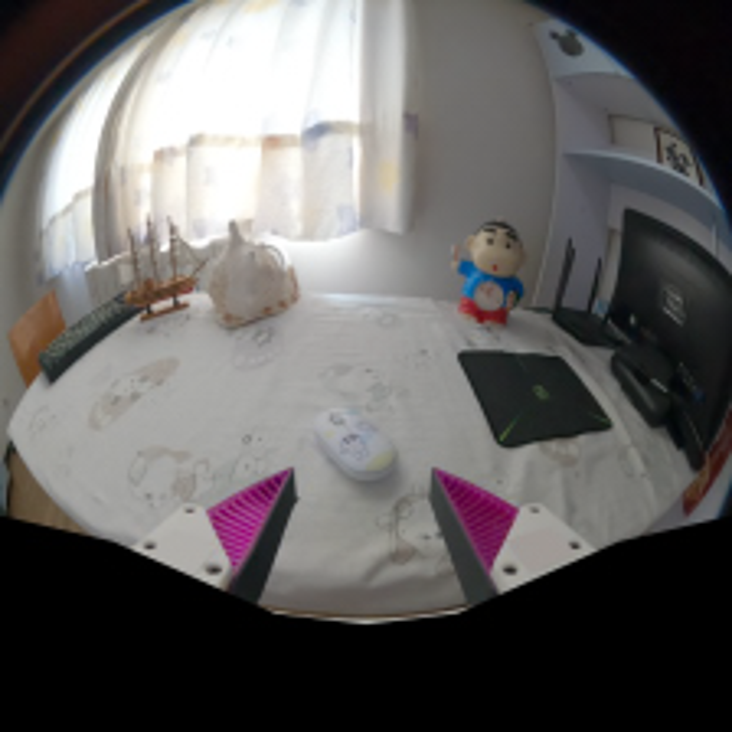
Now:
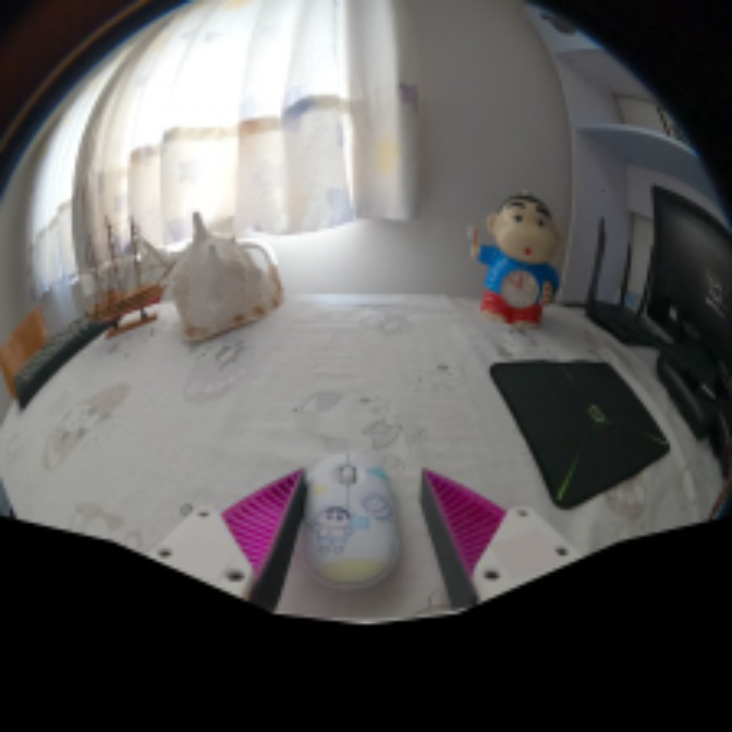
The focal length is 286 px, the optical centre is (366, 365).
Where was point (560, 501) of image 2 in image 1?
[501, 441]
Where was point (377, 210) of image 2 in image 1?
[378, 222]
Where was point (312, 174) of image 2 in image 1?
[326, 192]
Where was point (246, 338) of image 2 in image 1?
[275, 325]
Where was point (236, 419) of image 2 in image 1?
[278, 381]
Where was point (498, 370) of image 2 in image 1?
[464, 356]
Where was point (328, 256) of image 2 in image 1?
[333, 259]
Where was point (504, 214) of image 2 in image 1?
[480, 236]
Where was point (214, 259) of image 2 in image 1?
[252, 263]
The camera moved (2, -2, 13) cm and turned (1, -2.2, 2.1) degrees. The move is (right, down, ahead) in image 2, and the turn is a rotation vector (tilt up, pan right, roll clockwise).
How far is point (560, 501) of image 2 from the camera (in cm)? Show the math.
Match in image 1: (501, 441)
Lens distortion: too large to triangulate
Depth by eye ≈ 17.2 cm
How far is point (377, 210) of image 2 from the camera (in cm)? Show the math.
Match in image 1: (378, 222)
Lens distortion: too large to triangulate
Depth by eye ≈ 61.8 cm
